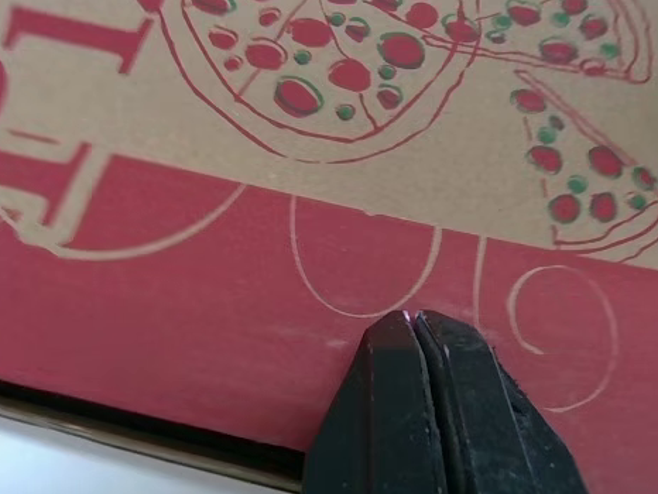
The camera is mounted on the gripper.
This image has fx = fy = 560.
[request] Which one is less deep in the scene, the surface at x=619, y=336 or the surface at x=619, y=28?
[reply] Should be the surface at x=619, y=336.
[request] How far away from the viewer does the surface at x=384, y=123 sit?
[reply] The surface at x=384, y=123 sits about 120 mm away.
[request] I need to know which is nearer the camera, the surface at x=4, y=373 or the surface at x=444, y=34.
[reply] That's the surface at x=4, y=373.
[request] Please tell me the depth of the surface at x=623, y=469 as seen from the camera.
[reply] About 89 mm.
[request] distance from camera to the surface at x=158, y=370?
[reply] Maybe 96 mm.
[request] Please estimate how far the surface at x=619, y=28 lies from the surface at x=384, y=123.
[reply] They're about 63 mm apart.
